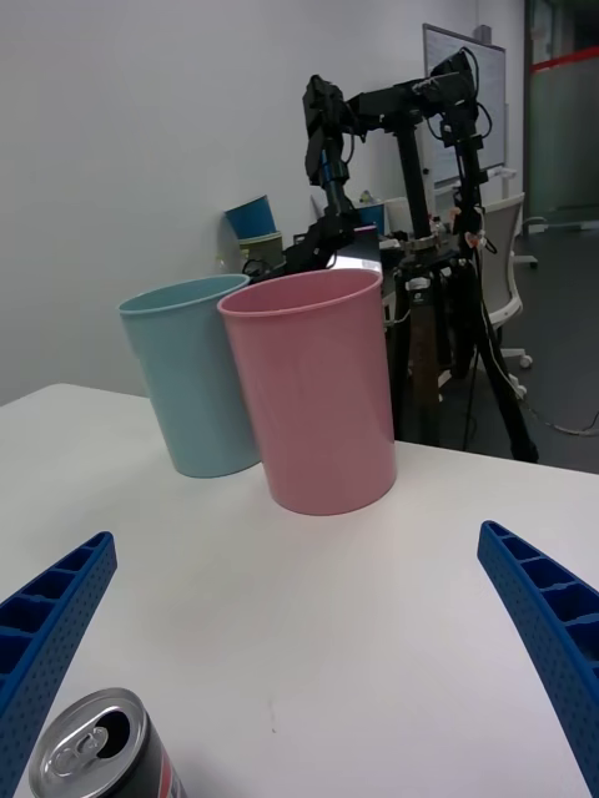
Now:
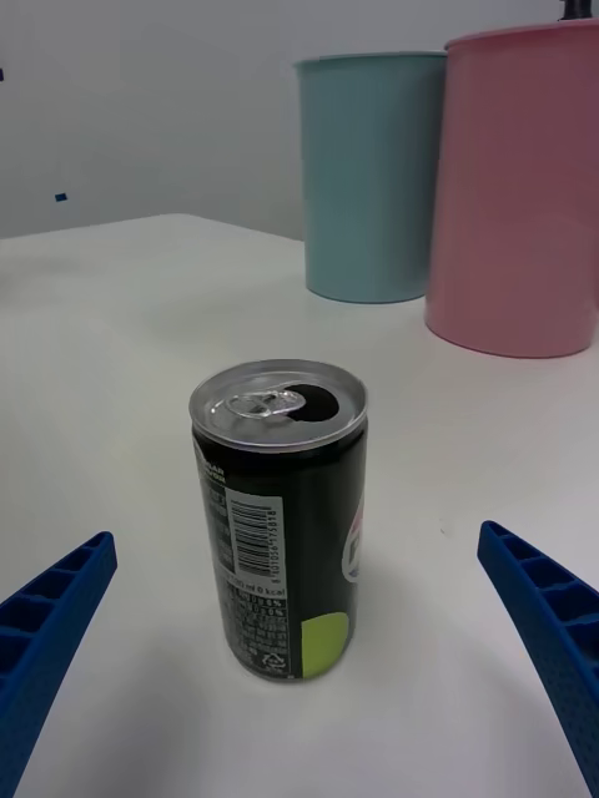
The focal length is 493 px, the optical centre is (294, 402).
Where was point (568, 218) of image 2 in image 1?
[335, 419]
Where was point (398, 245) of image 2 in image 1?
[235, 427]
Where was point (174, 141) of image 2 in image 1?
[44, 300]
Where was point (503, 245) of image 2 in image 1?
[297, 442]
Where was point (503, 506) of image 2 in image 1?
[313, 686]
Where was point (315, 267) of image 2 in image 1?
[174, 453]
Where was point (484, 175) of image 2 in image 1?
[268, 398]
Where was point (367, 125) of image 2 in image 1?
[181, 352]
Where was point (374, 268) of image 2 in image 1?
[221, 449]
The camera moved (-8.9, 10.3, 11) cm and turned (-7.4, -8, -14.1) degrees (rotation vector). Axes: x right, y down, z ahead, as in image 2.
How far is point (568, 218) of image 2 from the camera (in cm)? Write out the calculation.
In image 1: (335, 419)
Lens distortion: small
Corrected for the turn = (335, 419) rotated by (7.4, 8, 14.1) degrees = (408, 374)
Parallax in x = 408 − 568 = -160 px
Pixels from centre = 408 − 294 = 114 px
Depth = (focal length × move right − pixels from centre × move ahead) ÷ parallax = (493 × (-8.9) − 114 × 11) ÷ (-160) = (-4387.7 − 1254) ÷ (-160) = -5641.7 ÷ (-160) = 35.3 cm
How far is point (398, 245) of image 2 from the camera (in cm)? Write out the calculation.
In image 1: (235, 427)
Lens distortion: small
Corrected for the turn = (235, 427) rotated by (7.4, 8, 14.1) degrees = (307, 357)
Parallax in y = 357 − 245 = 112 px
Pixels from centre = 357 − 402 = -45 px
Depth = (focal length × move down − pixels from centre × move ahead) ÷ parallax = (493 × 10.3 − (-45) × 11) ÷ 112 = (5077.9 − (-495)) ÷ 112 = 5572.9 ÷ 112 = 49.8 cm
